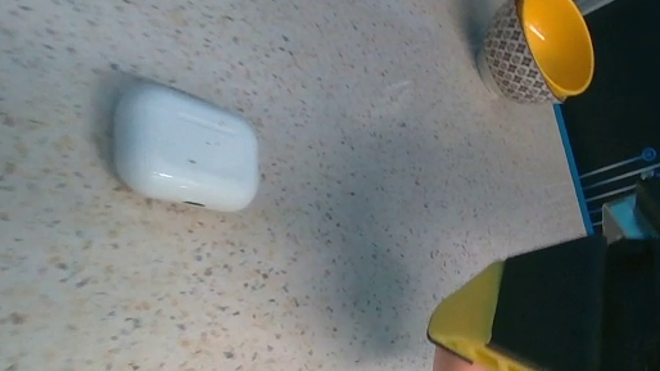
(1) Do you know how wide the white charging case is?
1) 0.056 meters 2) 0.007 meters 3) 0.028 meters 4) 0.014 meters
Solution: 1
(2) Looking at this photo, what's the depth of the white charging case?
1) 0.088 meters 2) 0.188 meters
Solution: 2
